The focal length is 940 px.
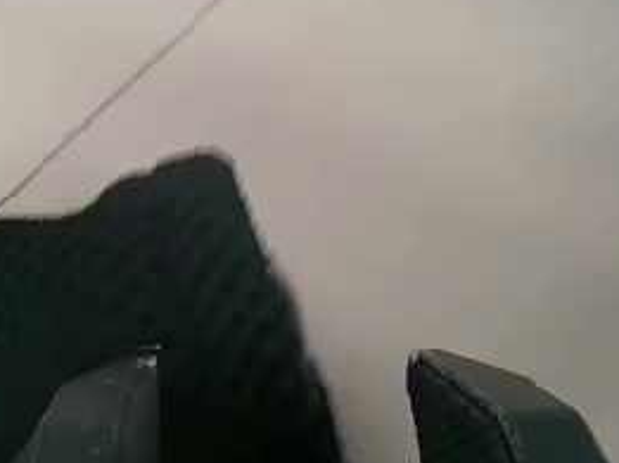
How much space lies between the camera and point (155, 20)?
0.699 feet

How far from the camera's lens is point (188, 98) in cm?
19.8

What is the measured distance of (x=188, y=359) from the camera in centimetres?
10.8

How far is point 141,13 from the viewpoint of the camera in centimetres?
21.5

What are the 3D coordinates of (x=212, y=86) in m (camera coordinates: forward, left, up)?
(0.200, 0.021, 0.031)

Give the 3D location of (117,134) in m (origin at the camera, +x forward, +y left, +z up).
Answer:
(0.194, 0.040, 0.020)

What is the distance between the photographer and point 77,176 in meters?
0.188

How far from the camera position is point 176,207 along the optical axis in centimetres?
12.0

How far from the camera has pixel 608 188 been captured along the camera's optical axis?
0.172 metres

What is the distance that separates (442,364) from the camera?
0.102 metres

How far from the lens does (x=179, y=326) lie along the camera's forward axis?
0.111m
